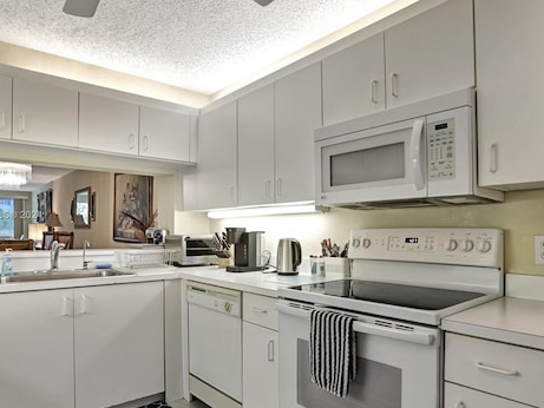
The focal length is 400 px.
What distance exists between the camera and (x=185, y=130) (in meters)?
3.27

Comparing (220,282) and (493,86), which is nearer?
(493,86)

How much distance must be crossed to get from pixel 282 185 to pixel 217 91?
1617 millimetres

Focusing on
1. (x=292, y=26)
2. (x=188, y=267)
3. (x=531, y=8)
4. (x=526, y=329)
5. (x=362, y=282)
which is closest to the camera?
(x=526, y=329)

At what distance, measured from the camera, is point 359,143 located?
6.54ft

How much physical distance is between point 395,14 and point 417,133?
64 centimetres

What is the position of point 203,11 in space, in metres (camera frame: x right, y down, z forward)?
(-0.41, -1.14, 2.38)

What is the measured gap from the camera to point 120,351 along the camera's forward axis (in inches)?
98.1

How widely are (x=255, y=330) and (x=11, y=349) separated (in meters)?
1.34

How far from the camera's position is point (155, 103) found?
3.11 m

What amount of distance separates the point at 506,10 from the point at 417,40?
37 cm

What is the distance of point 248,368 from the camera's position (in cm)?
213

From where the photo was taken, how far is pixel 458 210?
1.97 meters

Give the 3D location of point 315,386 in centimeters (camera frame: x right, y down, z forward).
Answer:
(19, 80, 171)

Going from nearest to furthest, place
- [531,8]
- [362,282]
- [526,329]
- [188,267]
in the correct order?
[526,329] < [531,8] < [362,282] < [188,267]

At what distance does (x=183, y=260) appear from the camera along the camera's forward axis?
3123 mm

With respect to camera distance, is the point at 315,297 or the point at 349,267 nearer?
the point at 315,297

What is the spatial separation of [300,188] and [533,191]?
3.79ft

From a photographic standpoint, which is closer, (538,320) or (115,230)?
(538,320)

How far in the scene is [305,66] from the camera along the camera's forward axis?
2381 mm

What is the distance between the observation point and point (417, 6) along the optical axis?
6.04 feet

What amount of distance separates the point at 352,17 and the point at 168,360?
2.54 metres

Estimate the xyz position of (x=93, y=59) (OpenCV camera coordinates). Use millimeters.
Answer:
(-1346, -1089, 3012)
